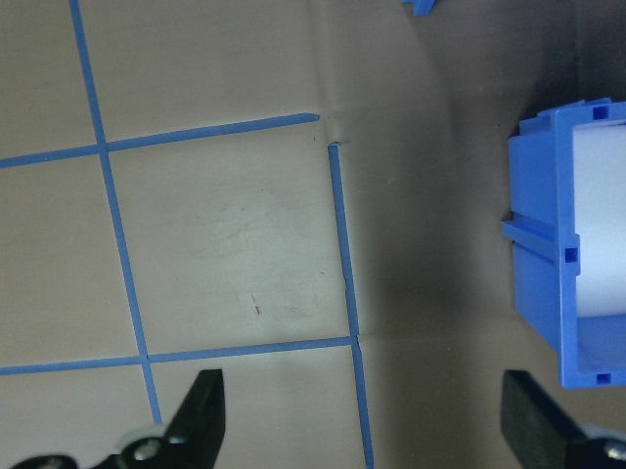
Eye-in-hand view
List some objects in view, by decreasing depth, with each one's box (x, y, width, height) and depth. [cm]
1. blue plastic piece: [503, 99, 123, 289]; 35.4 cm
2. blue plastic bin: [503, 99, 123, 289]; 31.9 cm

